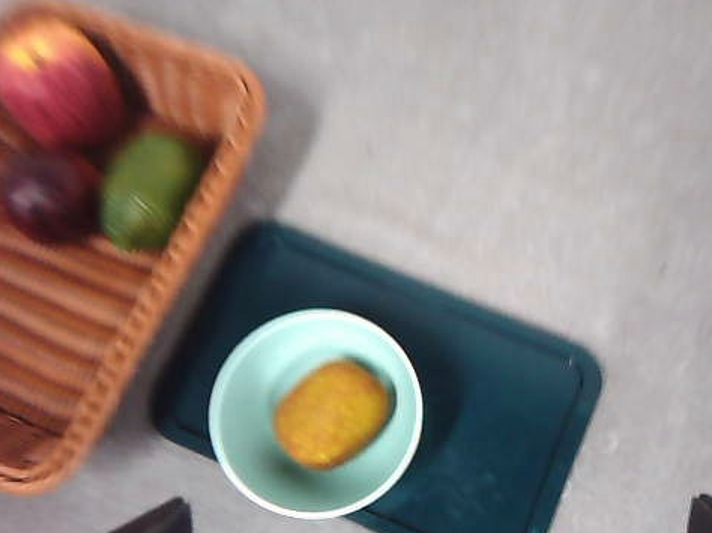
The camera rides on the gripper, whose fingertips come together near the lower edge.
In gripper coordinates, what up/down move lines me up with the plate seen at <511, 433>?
Down by 13.4 centimetres
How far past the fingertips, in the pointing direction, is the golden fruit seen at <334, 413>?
25.6 centimetres
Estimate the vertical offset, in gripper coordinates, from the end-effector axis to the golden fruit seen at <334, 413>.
Down by 10.4 centimetres
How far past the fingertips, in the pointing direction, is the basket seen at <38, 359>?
30.8 centimetres
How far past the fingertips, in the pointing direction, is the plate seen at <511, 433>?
28.7 centimetres
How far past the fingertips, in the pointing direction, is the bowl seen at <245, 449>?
24.7 centimetres
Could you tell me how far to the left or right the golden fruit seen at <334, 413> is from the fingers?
Left by 6.3 centimetres
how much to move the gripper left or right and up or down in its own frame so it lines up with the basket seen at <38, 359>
Left by 26.2 centimetres; down by 9.1 centimetres
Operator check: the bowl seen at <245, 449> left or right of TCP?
Left
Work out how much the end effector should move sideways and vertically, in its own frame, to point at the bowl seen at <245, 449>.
Left by 11.5 centimetres; down by 12.3 centimetres
